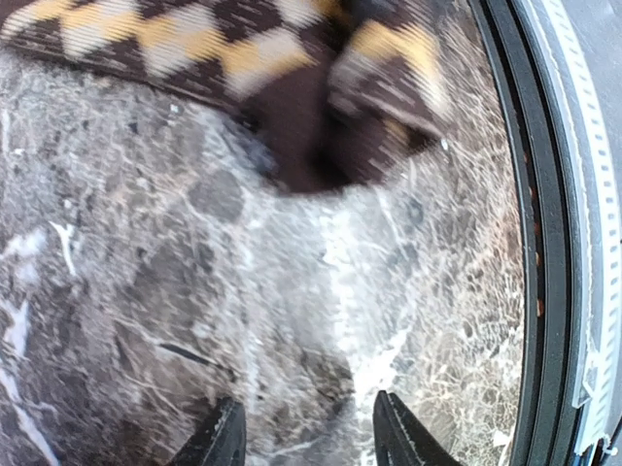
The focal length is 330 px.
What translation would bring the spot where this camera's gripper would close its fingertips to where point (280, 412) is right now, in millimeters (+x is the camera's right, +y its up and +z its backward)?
(-10, -5, -7)

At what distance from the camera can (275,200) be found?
10.2 cm

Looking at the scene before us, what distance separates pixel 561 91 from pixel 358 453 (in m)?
0.221

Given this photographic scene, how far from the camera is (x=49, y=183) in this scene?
0.083 metres

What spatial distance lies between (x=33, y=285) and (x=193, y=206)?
0.060 meters

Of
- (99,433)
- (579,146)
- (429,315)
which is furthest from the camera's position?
(579,146)

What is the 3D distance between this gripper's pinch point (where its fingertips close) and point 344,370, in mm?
19

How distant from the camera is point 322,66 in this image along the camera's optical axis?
0.305ft

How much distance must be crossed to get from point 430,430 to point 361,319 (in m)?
0.062

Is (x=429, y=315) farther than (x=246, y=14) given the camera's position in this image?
Yes

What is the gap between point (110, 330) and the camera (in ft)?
0.285

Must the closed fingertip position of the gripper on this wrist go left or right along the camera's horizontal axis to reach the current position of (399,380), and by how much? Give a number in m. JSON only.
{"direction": "right", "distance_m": 0.033}

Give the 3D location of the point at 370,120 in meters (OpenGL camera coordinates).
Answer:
(0.017, 0.029, -0.081)

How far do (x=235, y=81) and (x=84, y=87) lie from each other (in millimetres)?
52

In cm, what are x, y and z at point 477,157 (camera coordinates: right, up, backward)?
(7.4, 3.2, -12.6)

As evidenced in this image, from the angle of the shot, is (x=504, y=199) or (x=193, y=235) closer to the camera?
(x=193, y=235)

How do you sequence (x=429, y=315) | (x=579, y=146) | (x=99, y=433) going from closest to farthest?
1. (x=99, y=433)
2. (x=429, y=315)
3. (x=579, y=146)

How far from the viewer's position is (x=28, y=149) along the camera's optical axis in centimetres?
8.1

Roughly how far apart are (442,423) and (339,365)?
59 millimetres

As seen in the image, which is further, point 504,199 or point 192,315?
point 504,199

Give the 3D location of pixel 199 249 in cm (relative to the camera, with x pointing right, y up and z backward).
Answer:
(-3.1, -0.5, -9.6)

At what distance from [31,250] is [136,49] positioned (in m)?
0.073

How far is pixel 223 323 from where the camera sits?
0.316ft

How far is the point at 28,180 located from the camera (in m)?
0.081

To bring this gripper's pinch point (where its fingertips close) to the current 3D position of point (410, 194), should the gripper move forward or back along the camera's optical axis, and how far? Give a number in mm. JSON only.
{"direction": "forward", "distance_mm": 23}

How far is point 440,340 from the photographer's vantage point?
11.6 centimetres

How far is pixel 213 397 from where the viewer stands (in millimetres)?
94
